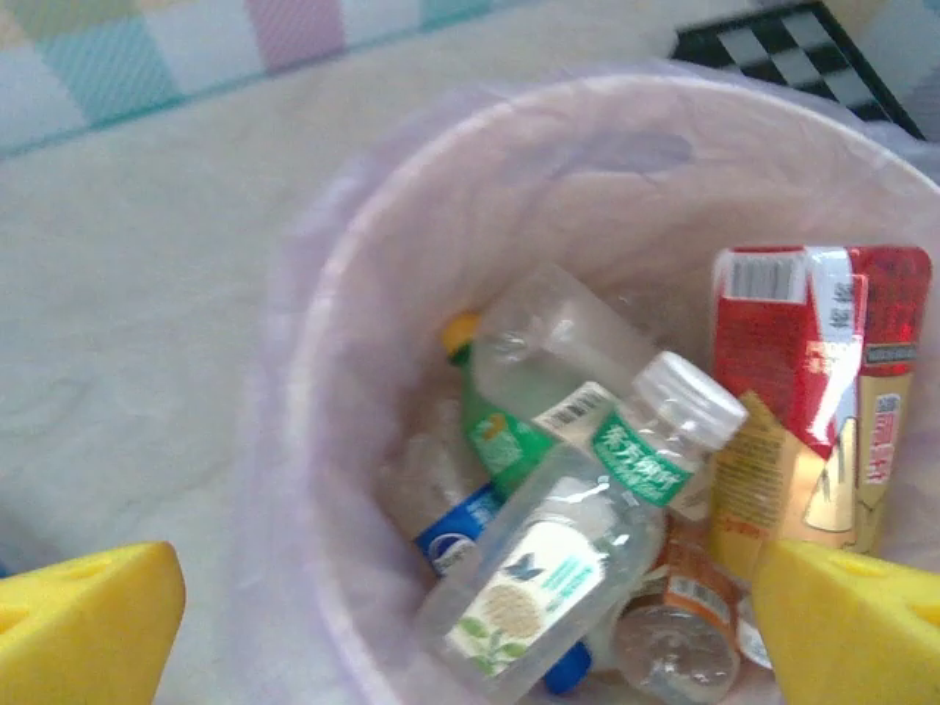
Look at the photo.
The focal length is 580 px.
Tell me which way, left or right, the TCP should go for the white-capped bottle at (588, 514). Right
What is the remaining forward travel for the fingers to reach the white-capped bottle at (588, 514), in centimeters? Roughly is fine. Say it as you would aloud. Ten centimetres
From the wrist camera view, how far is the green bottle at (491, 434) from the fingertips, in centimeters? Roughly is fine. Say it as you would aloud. Twenty centimetres
